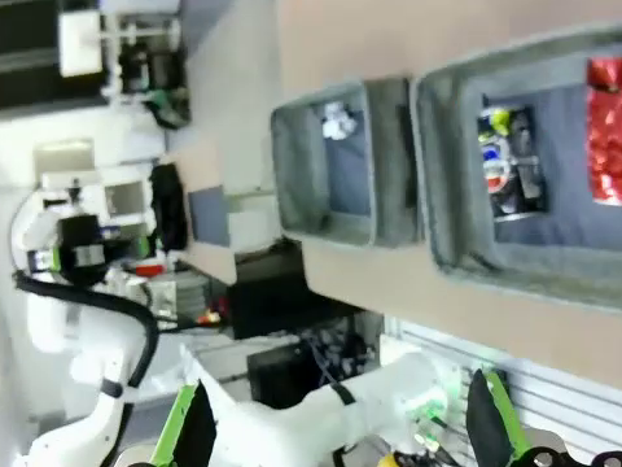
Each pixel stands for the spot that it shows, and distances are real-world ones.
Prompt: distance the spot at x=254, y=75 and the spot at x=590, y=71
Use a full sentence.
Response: Measured point to point, the spot at x=254, y=75 and the spot at x=590, y=71 are 3211 mm apart.

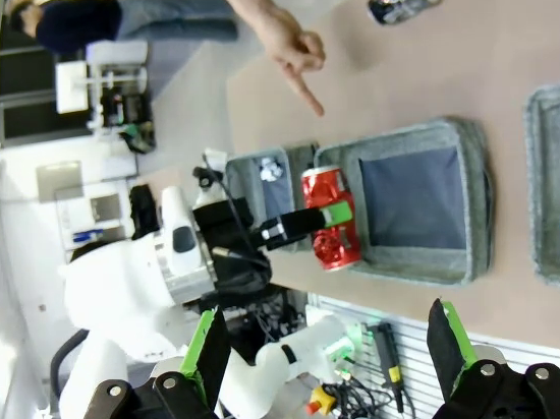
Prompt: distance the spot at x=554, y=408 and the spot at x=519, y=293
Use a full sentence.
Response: Measured point to point, the spot at x=554, y=408 and the spot at x=519, y=293 are 463 mm apart.

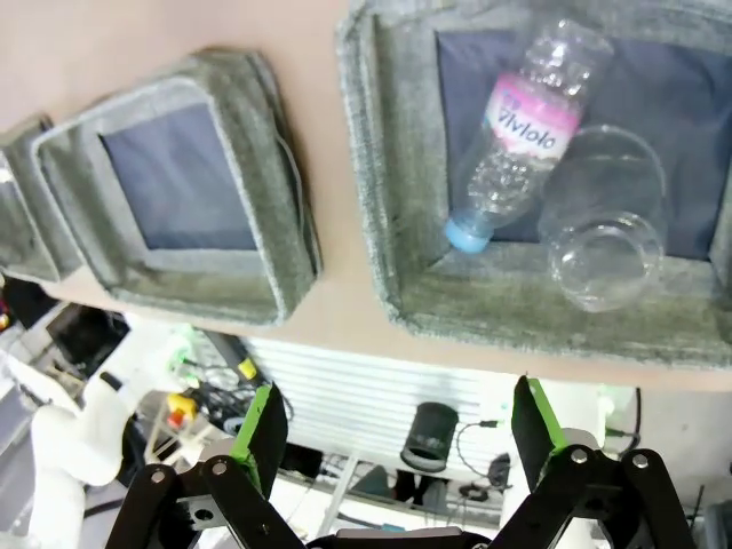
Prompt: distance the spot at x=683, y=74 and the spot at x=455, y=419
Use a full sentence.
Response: Measured point to point, the spot at x=683, y=74 and the spot at x=455, y=419 are 622 mm apart.

